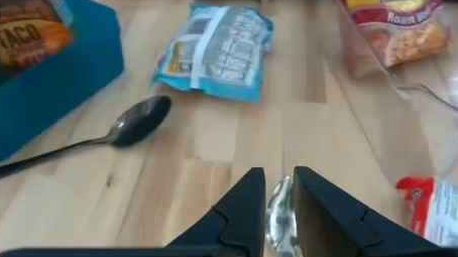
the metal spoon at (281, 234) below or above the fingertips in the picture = below
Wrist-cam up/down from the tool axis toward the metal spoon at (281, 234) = down
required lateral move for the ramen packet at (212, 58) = left
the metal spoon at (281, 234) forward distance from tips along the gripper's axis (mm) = 96
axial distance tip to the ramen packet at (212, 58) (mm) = 232
